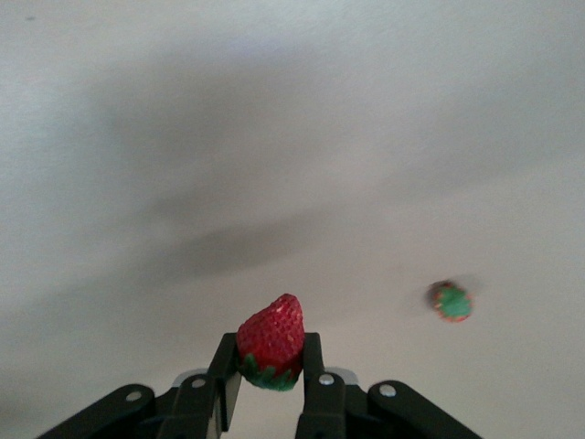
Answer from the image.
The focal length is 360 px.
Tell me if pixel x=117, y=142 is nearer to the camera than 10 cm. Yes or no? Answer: no
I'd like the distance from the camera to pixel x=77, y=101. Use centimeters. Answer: around 22.2 cm
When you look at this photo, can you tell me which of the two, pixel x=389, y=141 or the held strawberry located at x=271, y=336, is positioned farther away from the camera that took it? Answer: pixel x=389, y=141
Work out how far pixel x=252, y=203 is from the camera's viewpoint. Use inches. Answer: around 10.4 in
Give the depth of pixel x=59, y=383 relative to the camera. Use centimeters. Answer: around 33.7 cm
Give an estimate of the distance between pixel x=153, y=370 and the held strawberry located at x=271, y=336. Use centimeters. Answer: around 25.1 cm
